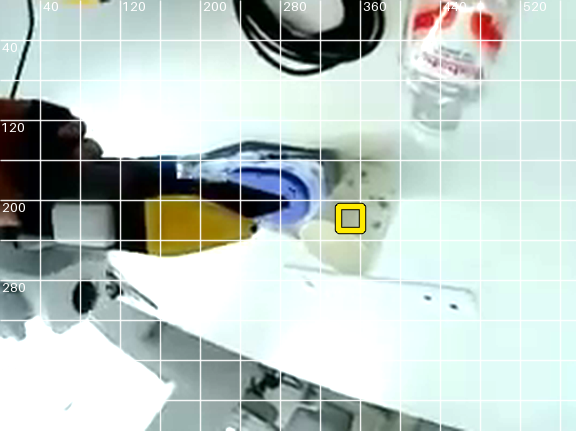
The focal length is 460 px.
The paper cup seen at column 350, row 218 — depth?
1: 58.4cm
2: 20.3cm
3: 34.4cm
3
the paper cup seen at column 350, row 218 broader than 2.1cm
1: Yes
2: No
1
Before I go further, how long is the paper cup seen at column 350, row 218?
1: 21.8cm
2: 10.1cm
2
